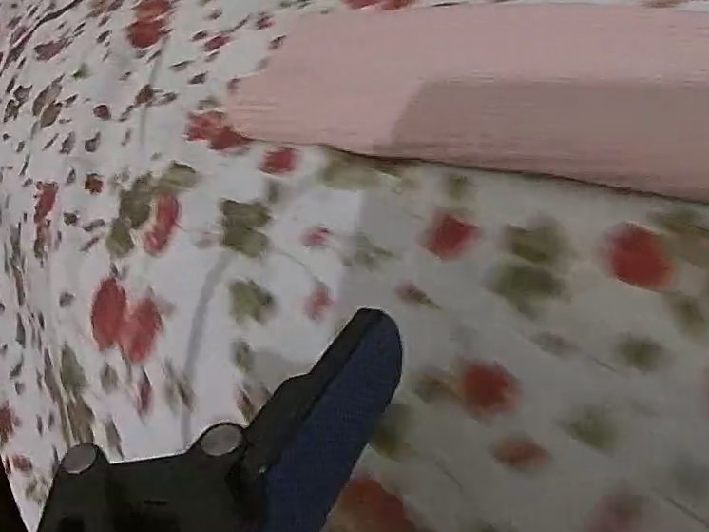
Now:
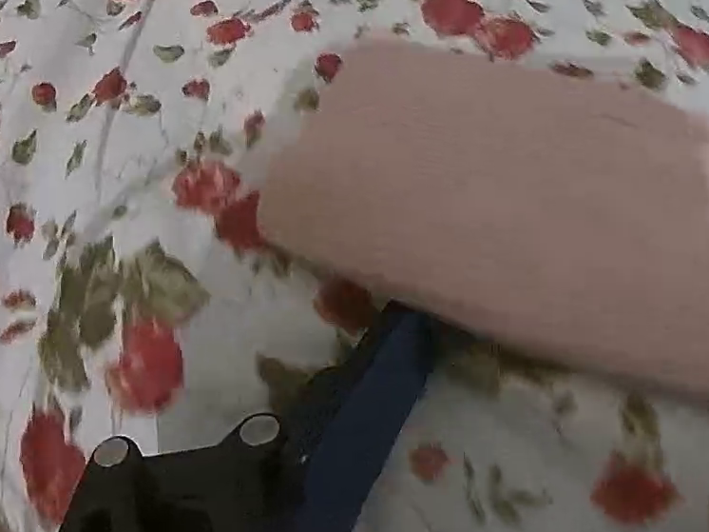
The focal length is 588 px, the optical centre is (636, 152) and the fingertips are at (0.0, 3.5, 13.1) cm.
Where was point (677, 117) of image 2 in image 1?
[514, 9]
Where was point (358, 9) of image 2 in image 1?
[298, 7]
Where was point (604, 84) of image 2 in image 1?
[465, 5]
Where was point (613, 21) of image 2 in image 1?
out of view
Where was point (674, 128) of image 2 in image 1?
[510, 15]
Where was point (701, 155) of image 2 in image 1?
[520, 27]
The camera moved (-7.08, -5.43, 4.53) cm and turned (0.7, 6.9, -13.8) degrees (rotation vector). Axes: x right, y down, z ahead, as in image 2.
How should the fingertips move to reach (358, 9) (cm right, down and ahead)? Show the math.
In image 1: (298, 7)
Lens distortion: too large to triangulate
Depth by eye ~ 15.6 cm
Right of the camera ~ -8.2 cm
Down from the camera ~ -4.2 cm
From the fingertips = (right, down, depth) - fingertips = (-8.2, -4.2, 15.6) - (0.0, 3.5, 13.1) = (-8.2, -7.7, 2.5) cm
Is that point where the fingertips would close? no
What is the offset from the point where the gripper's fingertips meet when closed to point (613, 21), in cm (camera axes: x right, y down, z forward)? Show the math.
In image 1: out of view, so can't triangulate
Depth by eye ~ 19.7 cm
Right of the camera = (x - centre x) * depth / focal length = (613 - 636) * 19.7 / 588 = -0.8 cm
Down from the camera = (y - centre y) * depth / focal length = (21 - 152) * 19.7 / 588 = -4.4 cm
From the fingertips = (right, down, depth) - fingertips = (-0.8, -4.4, 19.7) - (0.0, 3.5, 13.1) = (-0.8, -7.9, 6.6) cm
Is that point where the fingertips would close? no
